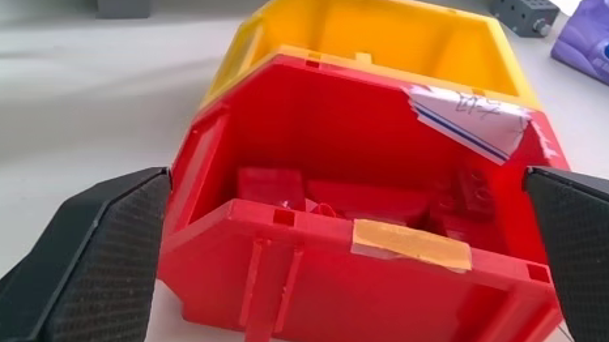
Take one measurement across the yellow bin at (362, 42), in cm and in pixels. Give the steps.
Physical size: about 17.8 cm
Edges: (232, 41), (508, 44)
Apparent size = sqrt((508 - 232)^2 + (44 - 41)^2) = 276 px
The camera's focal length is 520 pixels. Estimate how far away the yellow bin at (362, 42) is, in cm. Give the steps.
Distance from the camera = focal length * physical size / apparent size = 520 * 17.8 / 276 = 33.5 cm
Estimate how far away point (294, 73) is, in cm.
24.0
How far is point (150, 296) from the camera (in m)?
0.089
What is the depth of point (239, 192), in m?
0.232
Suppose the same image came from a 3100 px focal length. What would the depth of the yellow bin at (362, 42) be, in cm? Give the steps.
Distance from the camera = focal length * physical size / apparent size = 3100 * 17.8 / 276 = 199.9 cm
